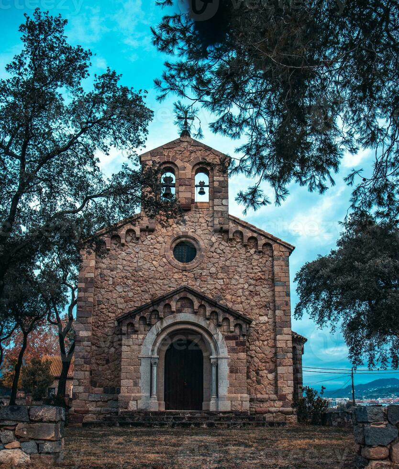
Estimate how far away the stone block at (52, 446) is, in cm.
872.7
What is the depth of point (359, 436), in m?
8.461
